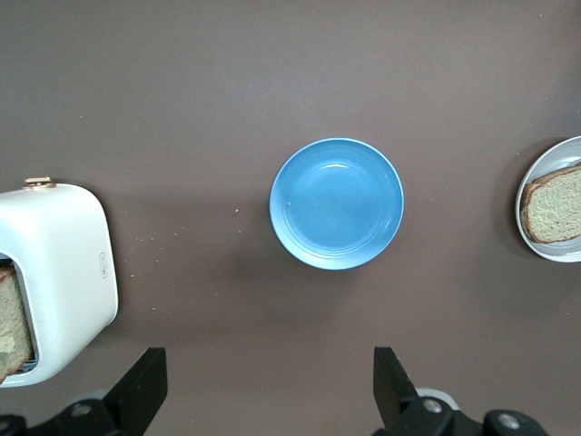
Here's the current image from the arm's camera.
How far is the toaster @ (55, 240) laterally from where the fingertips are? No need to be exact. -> 27 centimeters to the left.
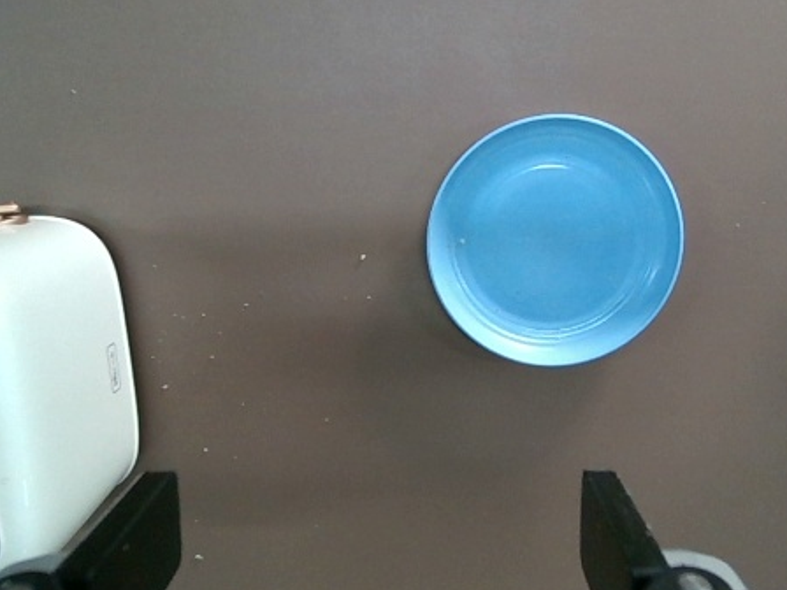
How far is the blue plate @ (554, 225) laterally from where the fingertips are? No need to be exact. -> 11 centimeters to the right.
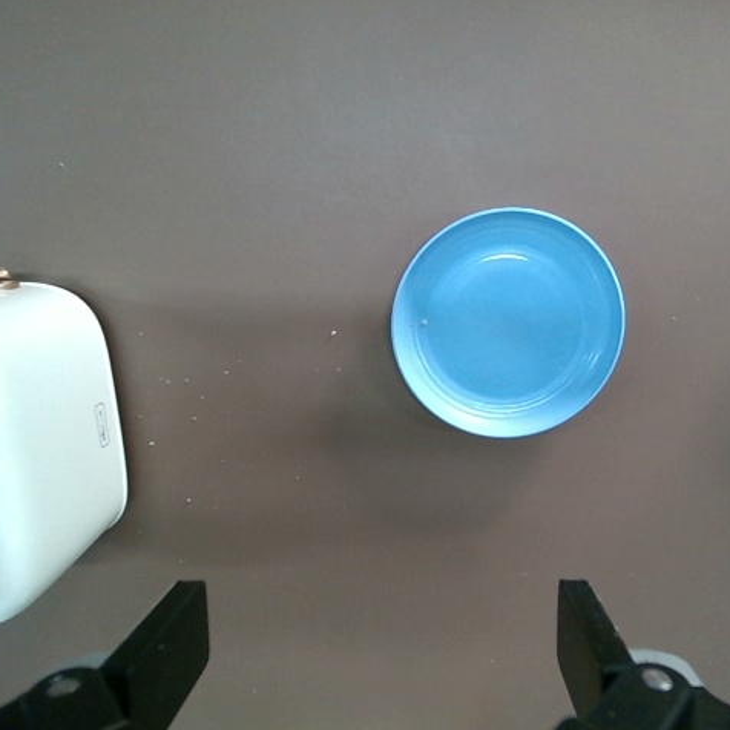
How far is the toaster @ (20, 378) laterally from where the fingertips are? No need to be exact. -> 26 centimeters to the left.
